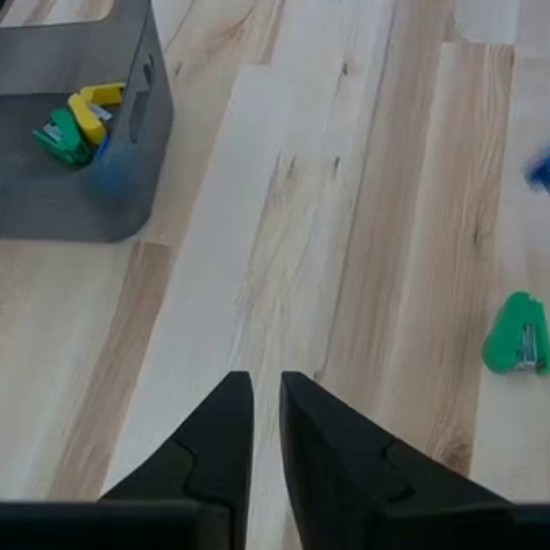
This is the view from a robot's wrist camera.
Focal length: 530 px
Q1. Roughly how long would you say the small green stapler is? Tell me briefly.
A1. 1.5 in or so.

